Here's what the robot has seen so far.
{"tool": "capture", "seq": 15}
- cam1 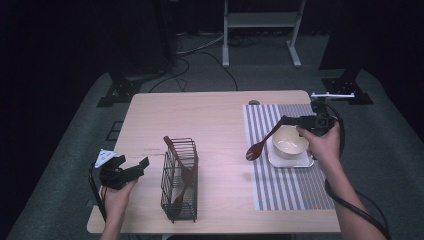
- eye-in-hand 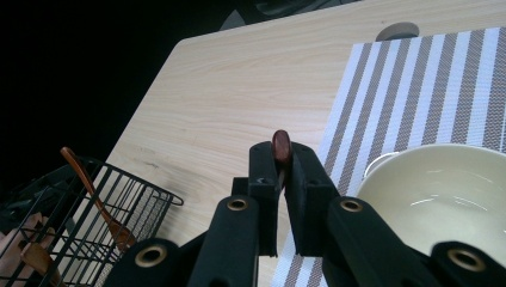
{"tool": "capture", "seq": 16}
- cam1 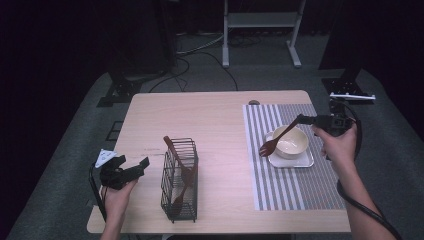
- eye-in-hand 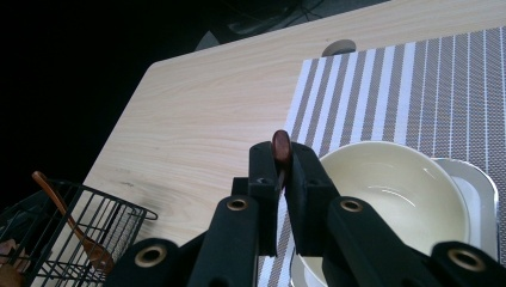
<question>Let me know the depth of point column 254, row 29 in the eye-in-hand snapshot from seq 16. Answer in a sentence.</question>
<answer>By my estimate, point column 254, row 29 in the eye-in-hand snapshot from seq 16 is 173.6 centimetres from the camera.</answer>
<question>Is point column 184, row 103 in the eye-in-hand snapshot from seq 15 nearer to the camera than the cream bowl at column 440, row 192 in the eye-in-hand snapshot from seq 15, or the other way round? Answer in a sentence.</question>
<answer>Comparing how far the cream bowl at column 440, row 192 in the eye-in-hand snapshot from seq 15 and point column 184, row 103 in the eye-in-hand snapshot from seq 15 are from the camera, the nearer is the cream bowl at column 440, row 192 in the eye-in-hand snapshot from seq 15.</answer>
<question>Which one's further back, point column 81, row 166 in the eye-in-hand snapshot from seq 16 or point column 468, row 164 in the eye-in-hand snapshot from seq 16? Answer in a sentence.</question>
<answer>Of point column 81, row 166 in the eye-in-hand snapshot from seq 16 and point column 468, row 164 in the eye-in-hand snapshot from seq 16, the camera is farther from point column 81, row 166 in the eye-in-hand snapshot from seq 16.</answer>
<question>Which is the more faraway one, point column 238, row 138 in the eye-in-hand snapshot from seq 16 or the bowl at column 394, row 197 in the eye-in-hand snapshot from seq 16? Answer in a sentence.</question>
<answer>Comparing the bowl at column 394, row 197 in the eye-in-hand snapshot from seq 16 and point column 238, row 138 in the eye-in-hand snapshot from seq 16, the more distant object is point column 238, row 138 in the eye-in-hand snapshot from seq 16.</answer>
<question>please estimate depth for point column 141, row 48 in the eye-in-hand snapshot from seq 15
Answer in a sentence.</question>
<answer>The distance from the camera to point column 141, row 48 in the eye-in-hand snapshot from seq 15 is 122.8 centimetres.</answer>
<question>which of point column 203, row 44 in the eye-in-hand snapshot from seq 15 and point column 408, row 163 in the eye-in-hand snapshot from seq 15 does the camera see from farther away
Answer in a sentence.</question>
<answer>Between point column 203, row 44 in the eye-in-hand snapshot from seq 15 and point column 408, row 163 in the eye-in-hand snapshot from seq 15, the greater distance from the camera belongs to point column 203, row 44 in the eye-in-hand snapshot from seq 15.</answer>
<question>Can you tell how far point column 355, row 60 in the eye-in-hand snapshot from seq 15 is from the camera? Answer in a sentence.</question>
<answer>In camera coordinates, point column 355, row 60 in the eye-in-hand snapshot from seq 15 has a depth of 35.1 centimetres.</answer>
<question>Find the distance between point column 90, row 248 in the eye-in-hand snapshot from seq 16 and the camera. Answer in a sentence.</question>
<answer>Measured from the camera, point column 90, row 248 in the eye-in-hand snapshot from seq 16 is 35.7 centimetres away.</answer>
